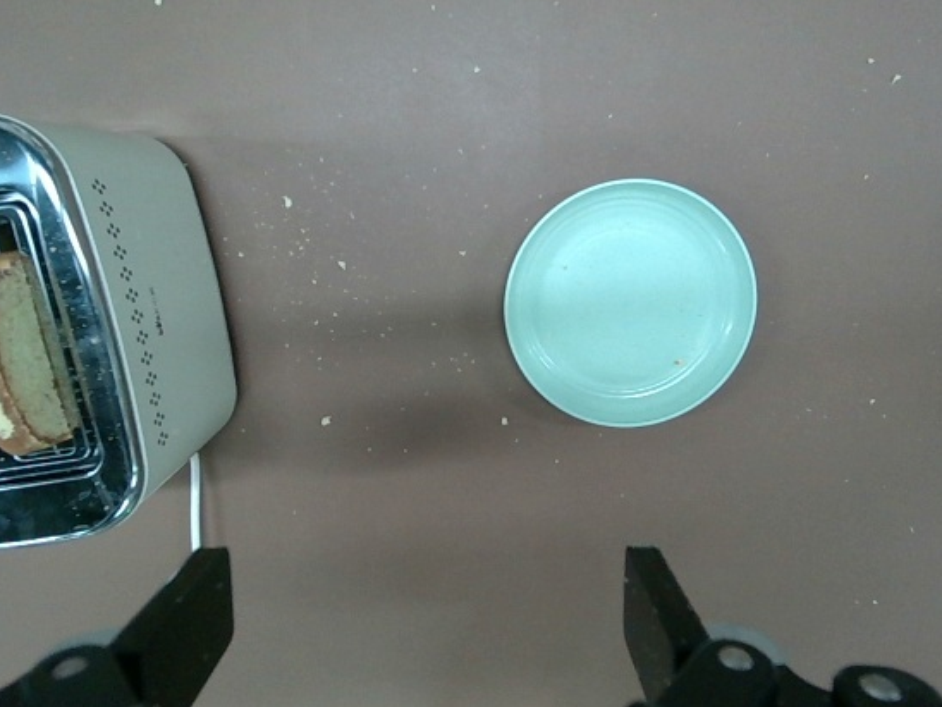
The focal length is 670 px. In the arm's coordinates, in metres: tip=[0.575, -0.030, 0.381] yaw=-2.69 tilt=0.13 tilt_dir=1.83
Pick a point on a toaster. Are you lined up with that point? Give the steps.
Toaster: at (98, 205)
Where the gripper would land: (472, 282)
Offset right in the picture ≈ -0.210 m
Offset up in the picture ≈ 0.076 m
Picture right, in the arm's axes = (cos(yaw), sin(yaw)) = (cos(-2.69), sin(-2.69)) = (-0.900, -0.436)
Picture up, in the arm's axes = (-sin(yaw), cos(yaw)) = (0.436, -0.900)
Move = offset right · picture right + offset up · picture up = -0.210 · (-0.900, -0.436) + 0.076 · (0.436, -0.900) = (0.222, 0.023) m
Goal = tip + move = (0.575, -0.030) + (0.222, 0.023) = (0.797, -0.007) m
Distance to move = √(0.222² + 0.023²) = 0.223 m
Lined up (within 0.02 m)? 0.223 ≥ 0.02, so no
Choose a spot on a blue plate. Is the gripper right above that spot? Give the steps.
Blue plate: at (633, 288)
Where the gripper would land: (472, 282)
Offset right in the picture ≈ 0.130 m
Offset up in the picture ≈ -0.005 m
Picture right, in the arm's axes = (cos(yaw), sin(yaw)) = (cos(-2.69), sin(-2.69)) = (-0.900, -0.436)
Picture up, in the arm's axes = (-sin(yaw), cos(yaw)) = (0.436, -0.900)
Move = offset right · picture right + offset up · picture up = 0.130 · (-0.900, -0.436) + (-0.005) · (0.436, -0.900) = (-0.119, -0.052) m
Goal = tip + move = (0.575, -0.030) + (-0.119, -0.052) = (0.456, -0.082) m
Distance to move = √((-0.119)² + (-0.052)²) = 0.130 m
Lined up (within 0.02 m)? 0.130 ≥ 0.02, so no
